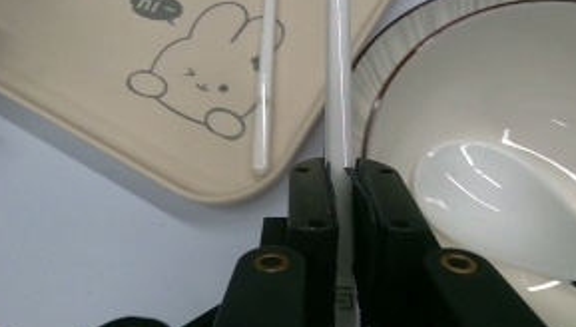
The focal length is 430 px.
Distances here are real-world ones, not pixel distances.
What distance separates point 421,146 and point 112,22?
175mm

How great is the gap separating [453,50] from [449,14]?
0.101 ft

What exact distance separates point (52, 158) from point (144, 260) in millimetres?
71

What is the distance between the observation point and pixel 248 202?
0.640ft

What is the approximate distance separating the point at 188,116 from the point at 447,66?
0.120 metres

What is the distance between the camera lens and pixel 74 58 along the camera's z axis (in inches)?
9.09

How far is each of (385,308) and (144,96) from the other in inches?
6.96

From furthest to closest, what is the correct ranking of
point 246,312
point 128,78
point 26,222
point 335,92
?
point 128,78, point 26,222, point 335,92, point 246,312

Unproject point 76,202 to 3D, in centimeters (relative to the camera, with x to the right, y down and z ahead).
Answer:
(-9.7, 1.8, 20.2)

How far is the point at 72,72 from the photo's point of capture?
22.8 centimetres

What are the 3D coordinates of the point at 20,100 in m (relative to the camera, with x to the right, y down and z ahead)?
(-0.126, -0.030, 0.210)

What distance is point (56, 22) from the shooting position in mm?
241

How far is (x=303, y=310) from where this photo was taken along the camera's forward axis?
0.063m

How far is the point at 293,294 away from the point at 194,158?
0.148 m

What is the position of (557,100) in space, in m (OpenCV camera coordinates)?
(0.109, -0.025, 0.171)

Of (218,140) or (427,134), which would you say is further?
(218,140)

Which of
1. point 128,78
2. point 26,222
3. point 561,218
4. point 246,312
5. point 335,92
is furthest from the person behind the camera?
point 128,78

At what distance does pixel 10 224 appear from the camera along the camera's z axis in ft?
0.655

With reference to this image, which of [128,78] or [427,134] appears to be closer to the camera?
[427,134]

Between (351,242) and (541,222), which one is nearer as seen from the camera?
(351,242)

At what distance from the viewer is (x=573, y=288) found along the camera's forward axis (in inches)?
6.43

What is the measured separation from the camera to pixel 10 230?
19.9 cm

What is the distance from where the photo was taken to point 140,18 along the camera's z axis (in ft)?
0.783
